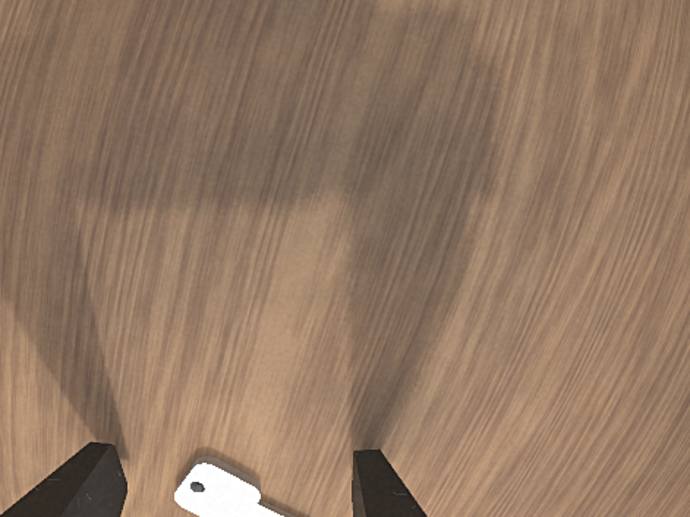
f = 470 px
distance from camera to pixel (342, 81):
8.5 cm
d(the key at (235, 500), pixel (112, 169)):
8.3 cm
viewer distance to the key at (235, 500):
10.3 cm
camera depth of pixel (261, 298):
9.4 cm
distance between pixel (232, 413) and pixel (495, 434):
6.4 cm
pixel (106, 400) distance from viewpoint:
9.7 cm
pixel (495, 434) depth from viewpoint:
10.7 cm
